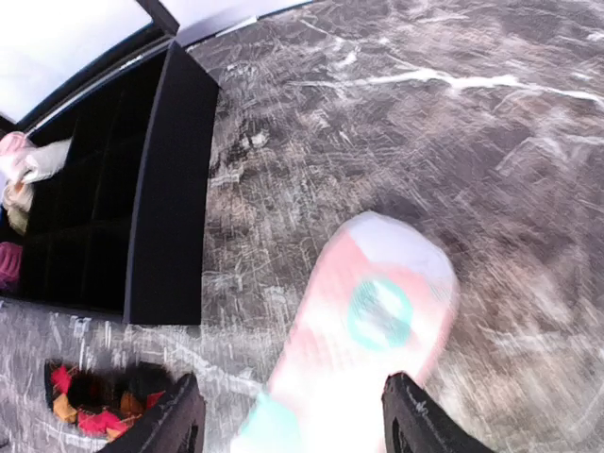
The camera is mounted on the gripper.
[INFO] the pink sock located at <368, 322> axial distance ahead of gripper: 0.09 m
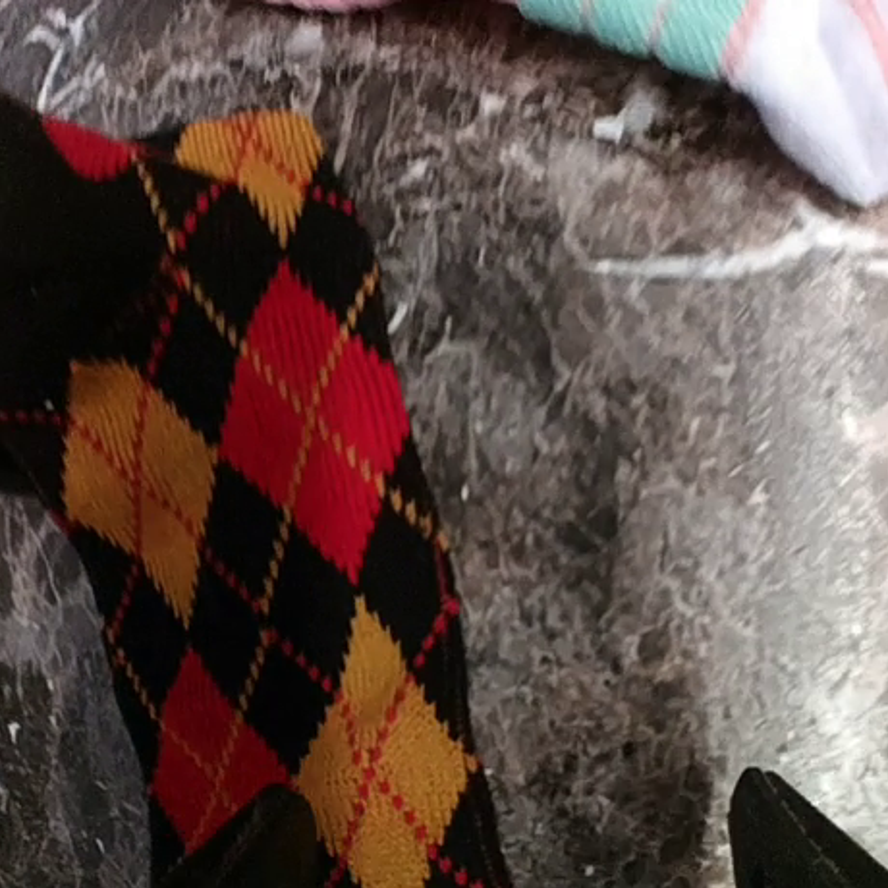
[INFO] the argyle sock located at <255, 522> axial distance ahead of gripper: 0.03 m
